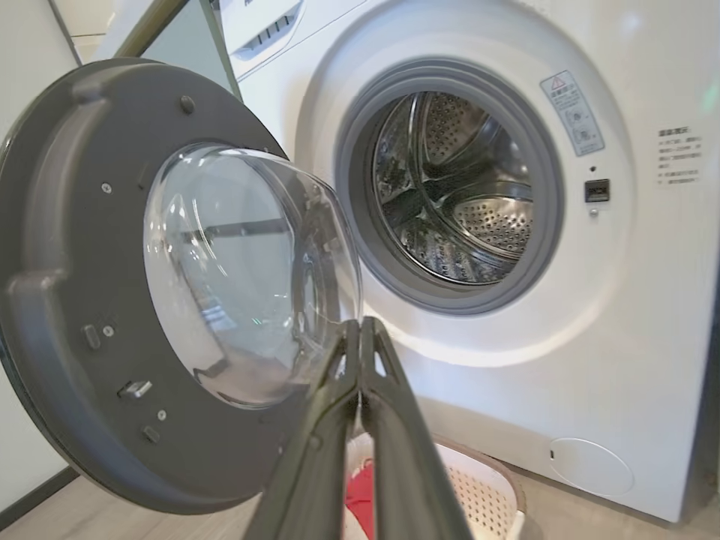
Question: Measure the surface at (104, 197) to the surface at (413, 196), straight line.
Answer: 61.8 cm

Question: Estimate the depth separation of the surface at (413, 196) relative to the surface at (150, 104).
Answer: 48.3 cm

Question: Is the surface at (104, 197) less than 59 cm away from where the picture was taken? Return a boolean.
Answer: True

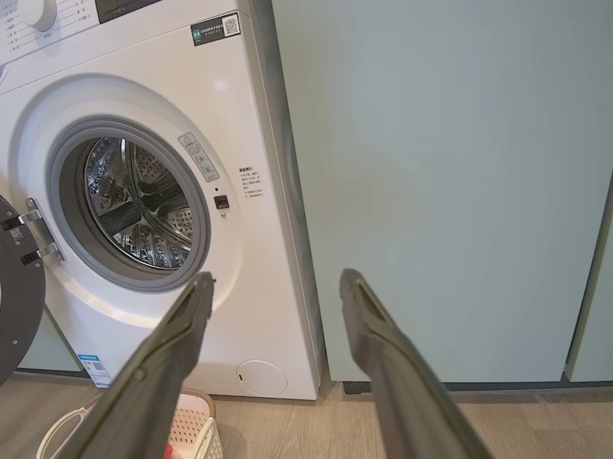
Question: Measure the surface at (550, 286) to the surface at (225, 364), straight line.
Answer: 61.0 cm

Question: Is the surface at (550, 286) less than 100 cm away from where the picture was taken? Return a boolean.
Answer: True

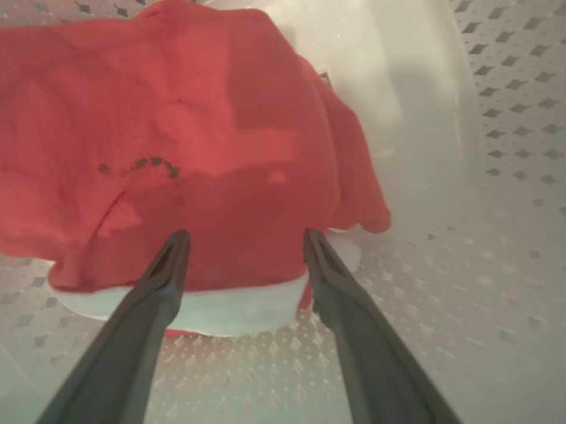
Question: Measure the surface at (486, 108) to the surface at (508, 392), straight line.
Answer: 13.5 cm

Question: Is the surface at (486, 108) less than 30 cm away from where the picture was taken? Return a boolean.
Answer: True

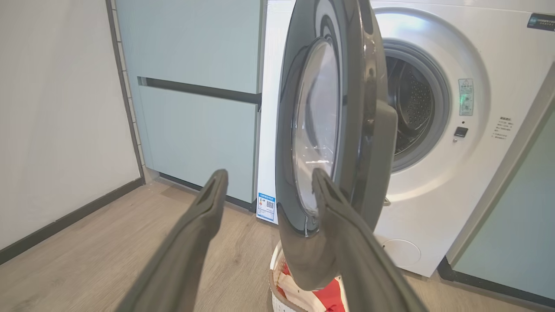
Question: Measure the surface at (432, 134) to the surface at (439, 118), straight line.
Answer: 4.2 cm

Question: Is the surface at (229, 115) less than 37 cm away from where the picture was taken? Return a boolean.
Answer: False

